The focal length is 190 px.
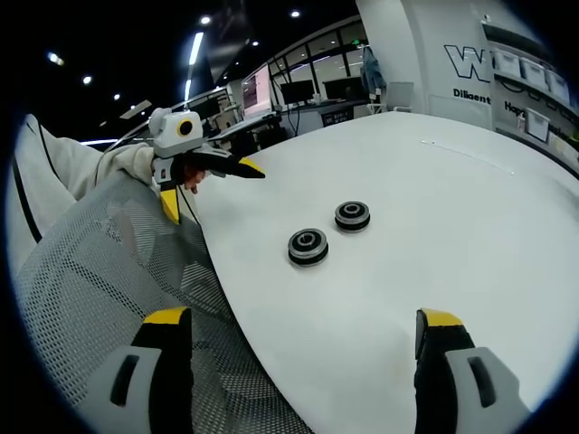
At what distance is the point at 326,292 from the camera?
0.547ft

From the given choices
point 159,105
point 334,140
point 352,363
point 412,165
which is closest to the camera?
point 352,363

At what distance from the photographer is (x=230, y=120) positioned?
13.177 feet

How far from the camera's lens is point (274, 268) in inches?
8.13

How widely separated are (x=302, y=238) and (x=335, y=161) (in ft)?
0.89

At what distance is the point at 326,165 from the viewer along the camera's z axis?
1.313ft

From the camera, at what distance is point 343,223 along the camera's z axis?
218 millimetres

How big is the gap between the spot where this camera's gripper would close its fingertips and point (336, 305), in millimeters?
42

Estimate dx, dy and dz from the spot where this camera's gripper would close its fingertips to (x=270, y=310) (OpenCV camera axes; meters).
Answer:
(-0.029, 0.021, 0.039)

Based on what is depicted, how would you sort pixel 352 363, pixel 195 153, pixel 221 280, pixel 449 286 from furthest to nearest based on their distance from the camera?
pixel 195 153, pixel 221 280, pixel 449 286, pixel 352 363

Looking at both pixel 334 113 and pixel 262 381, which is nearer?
pixel 262 381

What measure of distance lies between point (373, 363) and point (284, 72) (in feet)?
18.18

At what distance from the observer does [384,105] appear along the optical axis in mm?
1964

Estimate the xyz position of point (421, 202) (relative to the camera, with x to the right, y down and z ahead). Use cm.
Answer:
(17.3, -2.7, 22.9)

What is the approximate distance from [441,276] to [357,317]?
0.301 ft

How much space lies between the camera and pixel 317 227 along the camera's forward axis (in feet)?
0.80

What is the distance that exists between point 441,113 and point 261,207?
1.19 metres

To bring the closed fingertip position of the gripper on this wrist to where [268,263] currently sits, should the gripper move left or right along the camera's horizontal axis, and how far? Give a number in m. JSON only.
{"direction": "left", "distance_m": 0.038}

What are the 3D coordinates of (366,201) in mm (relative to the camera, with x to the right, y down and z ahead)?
(99, -30, 263)

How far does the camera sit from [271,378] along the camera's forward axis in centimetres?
11.1

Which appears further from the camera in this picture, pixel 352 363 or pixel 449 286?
pixel 449 286

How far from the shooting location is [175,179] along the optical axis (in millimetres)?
212

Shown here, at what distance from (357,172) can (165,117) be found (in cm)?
34.3

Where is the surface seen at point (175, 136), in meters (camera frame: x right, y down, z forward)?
(-0.176, -0.123, 0.216)

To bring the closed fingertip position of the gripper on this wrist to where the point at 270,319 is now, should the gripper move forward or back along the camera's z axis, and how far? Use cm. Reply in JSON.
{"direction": "forward", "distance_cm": 3.1}

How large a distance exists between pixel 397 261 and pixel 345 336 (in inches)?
3.57

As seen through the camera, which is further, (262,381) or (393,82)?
(393,82)
